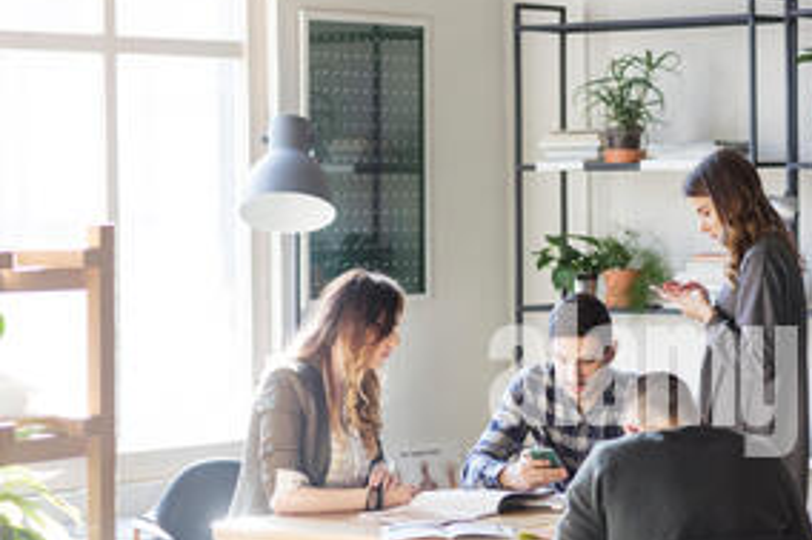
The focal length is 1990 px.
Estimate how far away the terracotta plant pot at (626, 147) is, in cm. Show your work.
Opposite edges: (602, 151), (644, 151)
Physical size ≈ 15.1 cm
Size in the image = 644 − 602 = 42 px
Distance from the camera = focal length × physical size ÷ size in the image = 1990 × 15.1 ÷ 42 = 715.5 cm
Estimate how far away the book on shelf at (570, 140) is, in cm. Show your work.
Opposite edges: (539, 140), (603, 140)
Physical size ≈ 23.1 cm
Size in the image = 603 − 539 = 64 px
Distance from the camera = focal length × physical size ÷ size in the image = 1990 × 23.1 ÷ 64 = 718.3 cm
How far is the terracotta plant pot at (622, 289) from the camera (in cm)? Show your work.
Opposite edges: (619, 268), (619, 310)
Physical size ≈ 15.1 cm
Size in the image = 310 − 268 = 42 px
Distance from the camera = focal length × physical size ÷ size in the image = 1990 × 15.1 ÷ 42 = 715.5 cm
